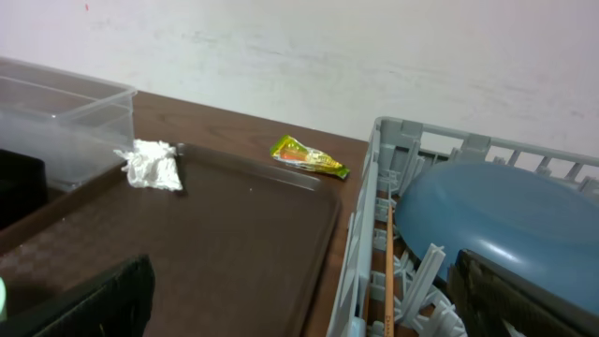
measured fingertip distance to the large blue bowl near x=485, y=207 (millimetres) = 234
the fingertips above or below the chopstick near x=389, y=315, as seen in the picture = above
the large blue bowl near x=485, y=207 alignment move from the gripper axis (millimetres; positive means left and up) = [-163, -69]
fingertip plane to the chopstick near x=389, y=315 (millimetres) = 103
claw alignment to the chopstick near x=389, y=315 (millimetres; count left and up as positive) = [-76, -141]
